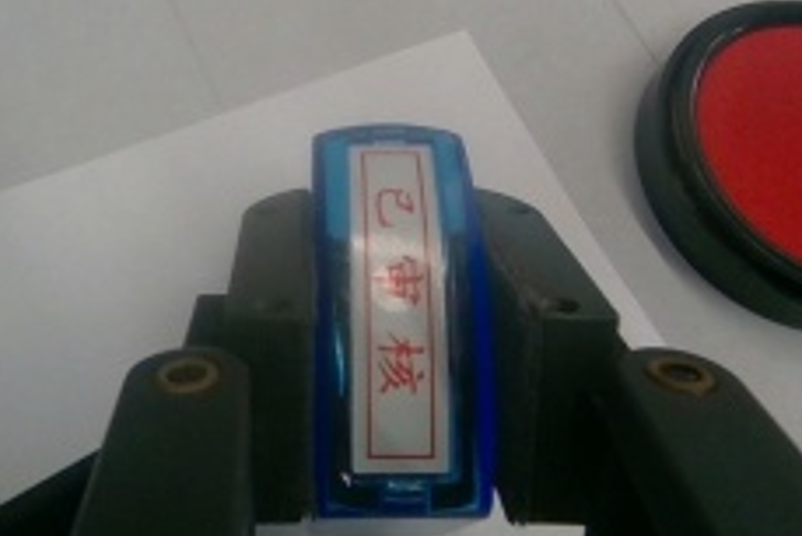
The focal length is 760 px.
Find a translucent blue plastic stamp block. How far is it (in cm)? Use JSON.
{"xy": [404, 355], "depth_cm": 8.2}
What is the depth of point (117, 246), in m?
0.141
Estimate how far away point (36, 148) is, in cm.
14.7
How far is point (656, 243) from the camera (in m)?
0.149
